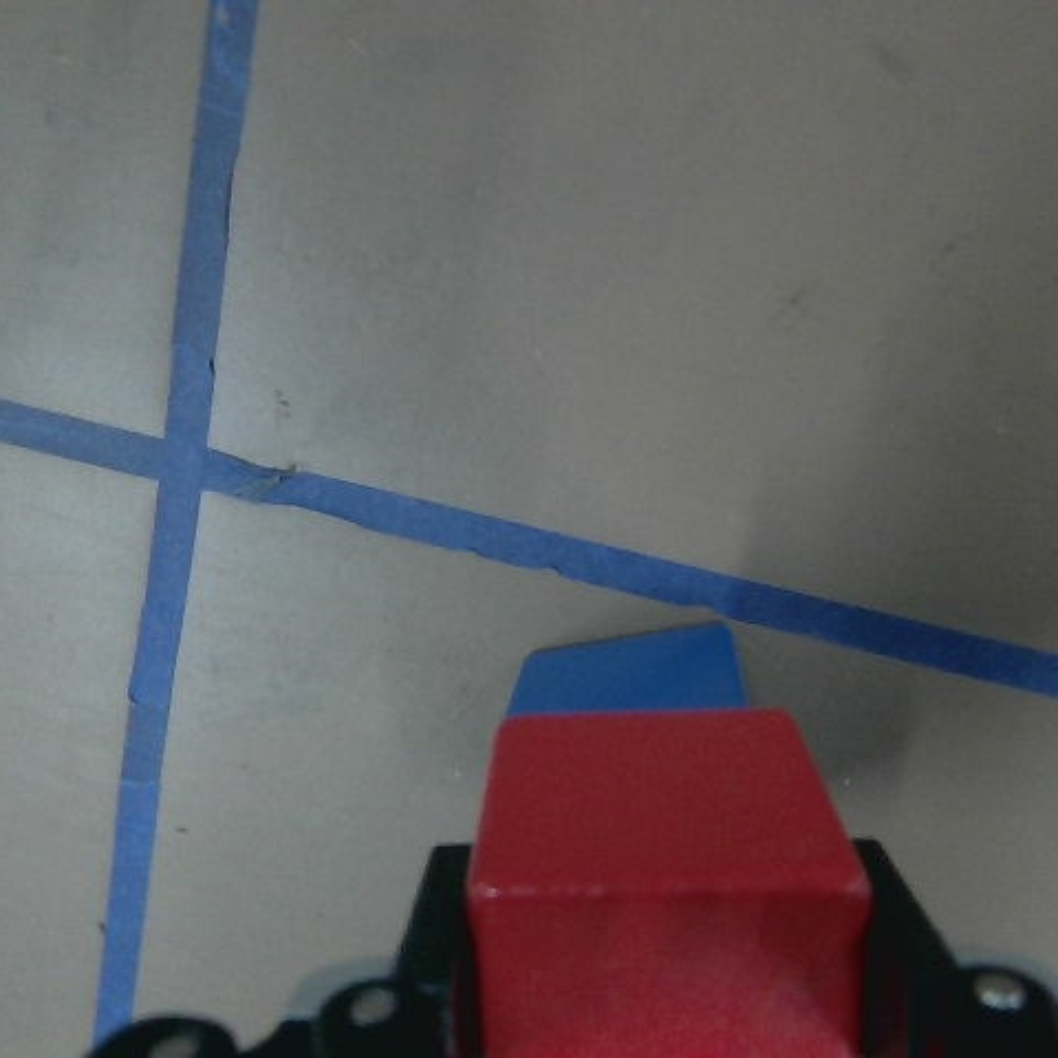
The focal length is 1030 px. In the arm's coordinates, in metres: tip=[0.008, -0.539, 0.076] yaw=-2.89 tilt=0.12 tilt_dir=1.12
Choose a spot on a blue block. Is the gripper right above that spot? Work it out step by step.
Blue block: pixel (684, 666)
Spot straight below the gripper: (653, 898)
Offset right in the image: about 0.005 m
Offset up in the image: about 0.017 m
Image right, in the arm's axes = (cos(yaw), sin(yaw)) = (cos(-2.89), sin(-2.89)) = (-0.969, -0.249)
Image up, in the arm's axes = (-sin(yaw), cos(yaw)) = (0.249, -0.969)
Move = offset right * image right + offset up * image up = 0.005 * (-0.969, -0.249) + 0.017 * (0.249, -0.969) = (-0.001, -0.018) m
Goal = tip + move = (0.008, -0.539) + (-0.001, -0.018) = (0.007, -0.557) m
Length of the move = sqrt((-0.001)^2 + (-0.018)^2) = 0.018 m
Lined up (within 0.02 m)? 0.018 < 0.02, so yes
